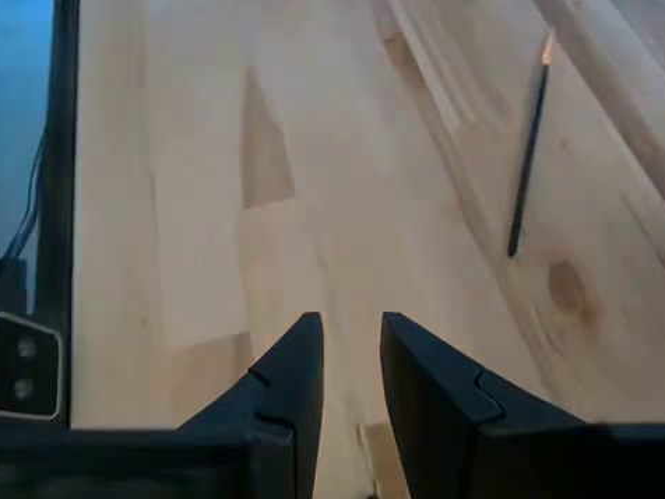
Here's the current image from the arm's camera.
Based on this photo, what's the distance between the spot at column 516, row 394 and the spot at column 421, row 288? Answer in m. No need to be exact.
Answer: I'd say 0.16 m.
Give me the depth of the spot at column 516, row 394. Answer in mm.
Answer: It's roughly 66 mm from the lens.
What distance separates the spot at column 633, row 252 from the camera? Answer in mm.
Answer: It's 224 mm away.
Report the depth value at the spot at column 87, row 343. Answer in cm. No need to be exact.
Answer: Roughly 23 cm from the viewpoint.
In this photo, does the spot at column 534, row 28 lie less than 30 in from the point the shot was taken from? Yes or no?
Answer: yes
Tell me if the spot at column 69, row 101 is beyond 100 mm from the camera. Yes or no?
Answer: yes
